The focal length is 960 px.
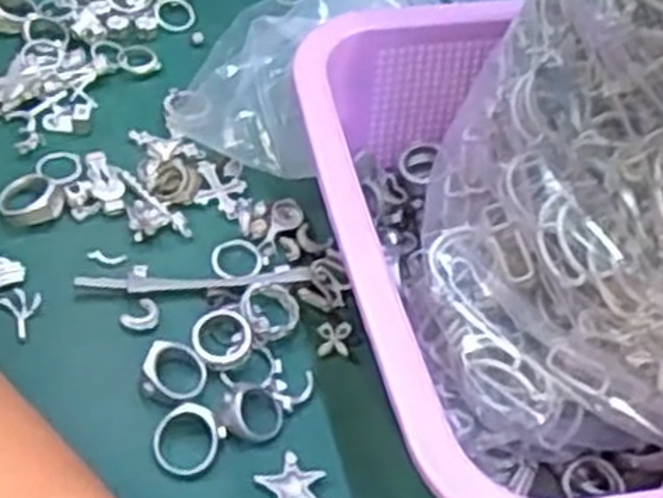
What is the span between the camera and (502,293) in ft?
1.055

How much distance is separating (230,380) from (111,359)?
4.7 centimetres

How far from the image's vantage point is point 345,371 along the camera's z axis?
383mm

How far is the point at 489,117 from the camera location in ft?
1.062

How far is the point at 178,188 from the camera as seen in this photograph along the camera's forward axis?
1.374 feet

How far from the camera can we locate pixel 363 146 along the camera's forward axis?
0.422 m

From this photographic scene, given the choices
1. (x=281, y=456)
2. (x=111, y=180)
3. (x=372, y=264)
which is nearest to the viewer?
(x=372, y=264)

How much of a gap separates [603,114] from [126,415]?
19.7cm

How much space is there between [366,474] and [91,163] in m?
0.182

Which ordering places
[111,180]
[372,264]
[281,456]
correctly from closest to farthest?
[372,264], [281,456], [111,180]

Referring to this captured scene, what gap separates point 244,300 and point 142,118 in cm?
11.4

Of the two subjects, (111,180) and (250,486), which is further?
(111,180)

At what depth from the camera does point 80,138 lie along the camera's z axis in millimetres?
436

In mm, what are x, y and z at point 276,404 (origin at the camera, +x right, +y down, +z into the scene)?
(-21, 58, 368)

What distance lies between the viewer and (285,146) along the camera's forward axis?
425 mm

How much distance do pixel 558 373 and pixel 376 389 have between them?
0.087 meters

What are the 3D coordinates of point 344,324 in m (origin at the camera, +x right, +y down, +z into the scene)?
(0.004, 0.030, 0.394)

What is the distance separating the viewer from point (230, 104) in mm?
431

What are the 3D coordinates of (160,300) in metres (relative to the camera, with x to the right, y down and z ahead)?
(-0.070, 0.021, 0.387)

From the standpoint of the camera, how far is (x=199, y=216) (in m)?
0.416

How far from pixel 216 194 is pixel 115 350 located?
8.9 centimetres

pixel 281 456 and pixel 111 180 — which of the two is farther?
pixel 111 180
